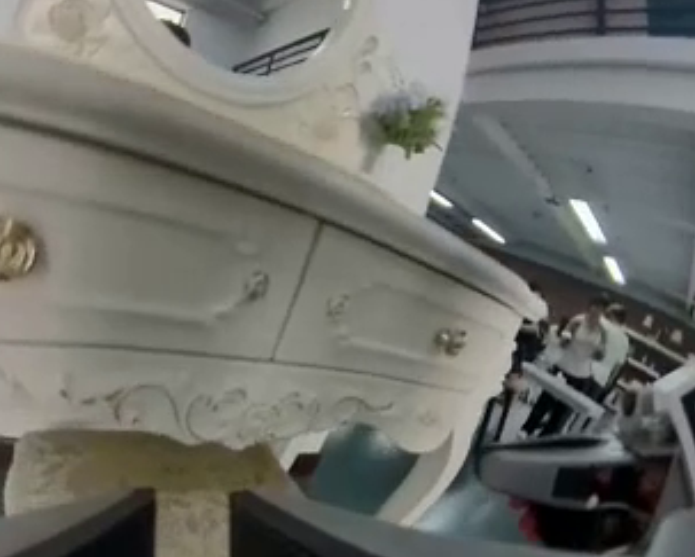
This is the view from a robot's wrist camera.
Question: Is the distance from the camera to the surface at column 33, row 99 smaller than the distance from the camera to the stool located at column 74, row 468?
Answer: yes

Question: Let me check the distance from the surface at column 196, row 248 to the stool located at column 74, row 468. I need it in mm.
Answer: 265

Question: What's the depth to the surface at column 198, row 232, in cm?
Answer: 19.2

